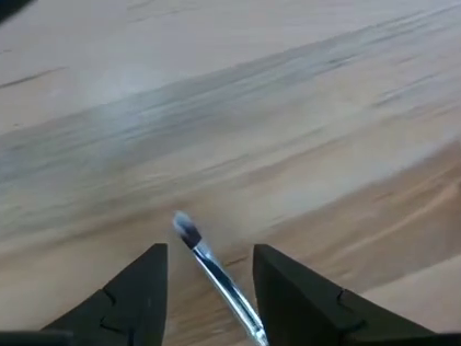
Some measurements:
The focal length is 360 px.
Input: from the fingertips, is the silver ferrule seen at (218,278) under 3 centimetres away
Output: Yep.
